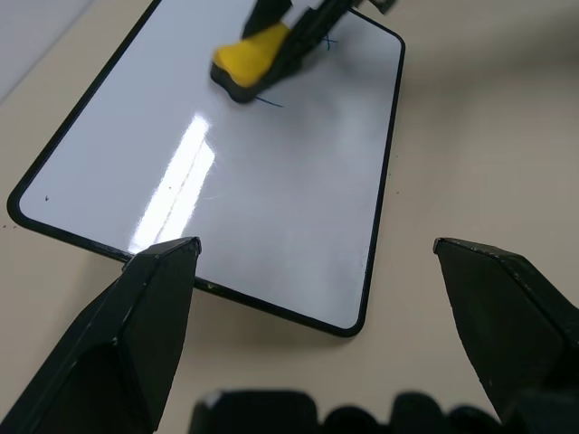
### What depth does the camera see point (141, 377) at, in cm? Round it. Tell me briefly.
From where the picture was taken, point (141, 377) is about 7cm away.

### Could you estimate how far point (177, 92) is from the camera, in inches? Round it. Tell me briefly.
Seen from the camera, point (177, 92) lies at a depth of 7in.

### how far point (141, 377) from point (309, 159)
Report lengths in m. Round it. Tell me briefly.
The direct distance between point (141, 377) and point (309, 159) works out to 0.16m.

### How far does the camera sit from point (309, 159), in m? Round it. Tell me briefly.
Point (309, 159) has a depth from the camera of 0.20m.

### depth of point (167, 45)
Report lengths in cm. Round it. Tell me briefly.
In camera coordinates, point (167, 45) has a depth of 19cm.

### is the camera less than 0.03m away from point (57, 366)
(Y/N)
N

